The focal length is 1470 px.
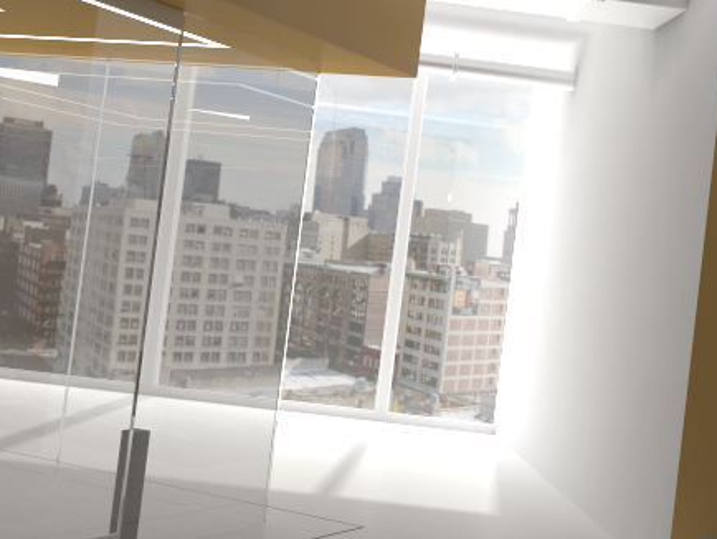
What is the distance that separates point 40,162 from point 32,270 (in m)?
0.58

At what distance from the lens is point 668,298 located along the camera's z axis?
35.1ft

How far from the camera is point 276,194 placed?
1006 cm

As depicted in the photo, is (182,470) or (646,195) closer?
(182,470)

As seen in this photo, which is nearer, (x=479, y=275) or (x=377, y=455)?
(x=377, y=455)

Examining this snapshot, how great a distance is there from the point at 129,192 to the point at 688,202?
413 cm

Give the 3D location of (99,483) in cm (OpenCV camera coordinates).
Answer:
(-151, 125, 865)

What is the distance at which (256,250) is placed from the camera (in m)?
9.91

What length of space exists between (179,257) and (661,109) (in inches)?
174

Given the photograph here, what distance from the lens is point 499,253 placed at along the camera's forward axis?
17977 millimetres

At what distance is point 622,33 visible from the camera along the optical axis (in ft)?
43.7

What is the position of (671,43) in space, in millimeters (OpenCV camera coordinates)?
(2460, -1773, 11433)

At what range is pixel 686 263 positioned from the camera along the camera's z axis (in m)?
10.3

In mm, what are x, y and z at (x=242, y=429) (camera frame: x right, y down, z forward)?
(-790, 1078, 9997)

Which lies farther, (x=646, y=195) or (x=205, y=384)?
(x=646, y=195)

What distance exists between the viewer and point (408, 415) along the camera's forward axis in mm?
17949

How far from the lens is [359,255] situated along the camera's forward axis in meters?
17.9

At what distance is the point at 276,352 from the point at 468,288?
7.91 m

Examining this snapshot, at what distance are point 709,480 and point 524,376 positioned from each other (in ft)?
21.5

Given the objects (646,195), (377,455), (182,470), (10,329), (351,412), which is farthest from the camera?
(351,412)

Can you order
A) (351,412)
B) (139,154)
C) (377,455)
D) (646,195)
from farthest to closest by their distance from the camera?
(351,412)
(377,455)
(646,195)
(139,154)

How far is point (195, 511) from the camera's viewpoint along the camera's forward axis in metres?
9.60

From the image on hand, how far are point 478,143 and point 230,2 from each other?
32.2 ft
